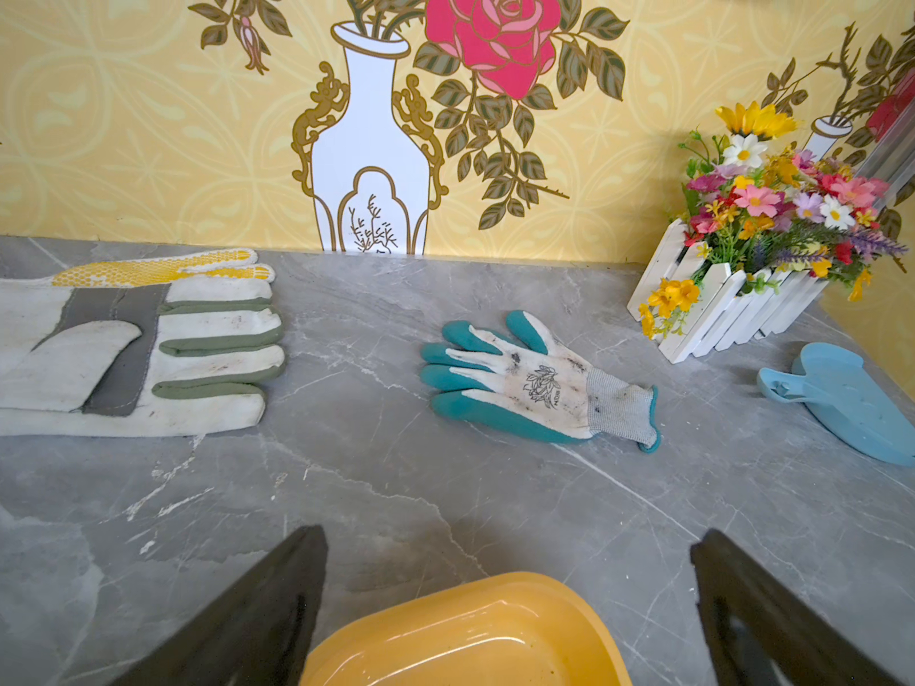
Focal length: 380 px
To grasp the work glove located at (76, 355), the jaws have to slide left.
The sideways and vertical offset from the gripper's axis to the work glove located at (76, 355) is 12.6 inches to the left and 2.2 inches down.
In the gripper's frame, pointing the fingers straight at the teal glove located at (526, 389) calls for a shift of 0.9 inches to the right and 4.5 inches down.
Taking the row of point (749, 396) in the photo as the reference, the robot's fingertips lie below it.
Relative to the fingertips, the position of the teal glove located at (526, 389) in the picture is higher.
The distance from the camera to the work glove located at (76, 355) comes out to 11.4 inches.
